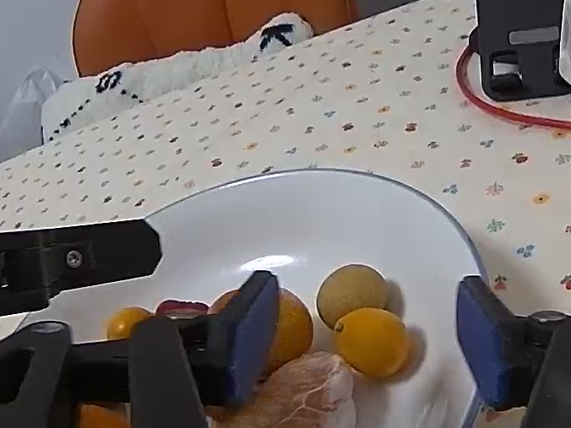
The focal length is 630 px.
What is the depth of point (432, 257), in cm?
22.1
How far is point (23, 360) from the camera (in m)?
0.078
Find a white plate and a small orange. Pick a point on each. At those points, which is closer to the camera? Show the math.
White plate: pixel (296, 224), depth ≈ 27.5 cm
Small orange: pixel (372, 343), depth ≈ 20.0 cm
Depths: 20.0 < 27.5
Closer: small orange
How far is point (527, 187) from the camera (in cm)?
28.2
